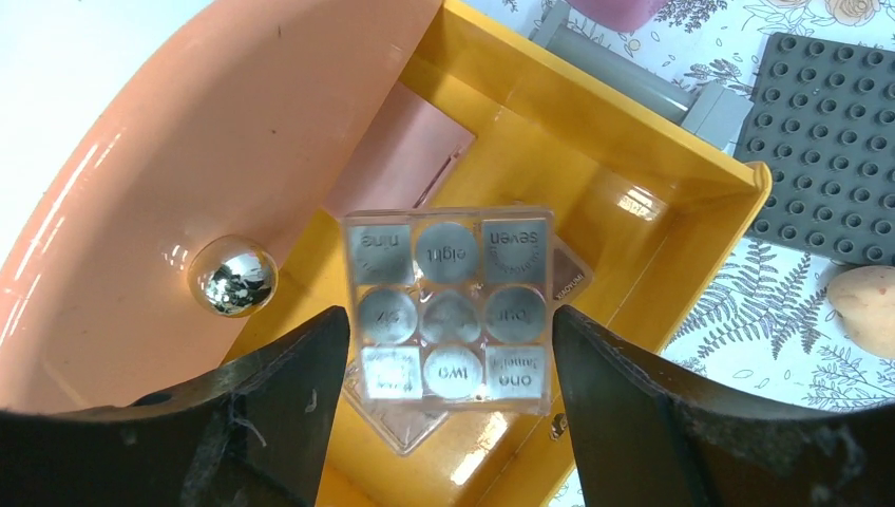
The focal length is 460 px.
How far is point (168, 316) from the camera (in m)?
0.122
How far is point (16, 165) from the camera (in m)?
0.393
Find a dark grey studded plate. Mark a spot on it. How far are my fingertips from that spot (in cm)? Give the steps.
Where the fingertips would meet: at (449, 315), depth ≈ 14.9 cm
Dark grey studded plate: at (818, 127), depth ≈ 27.8 cm
Forward = object depth − fingertip depth = 27.8 − 14.9 = 12.9 cm
Right of the fingertips ≈ 22.6 cm
Down from the fingertips ≈ -9.9 cm
Straight-line distance = √(forward² + right² + down²) = √(12.9² + 22.6² + (-9.9)²) = 27.8 cm
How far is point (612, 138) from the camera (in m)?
0.175
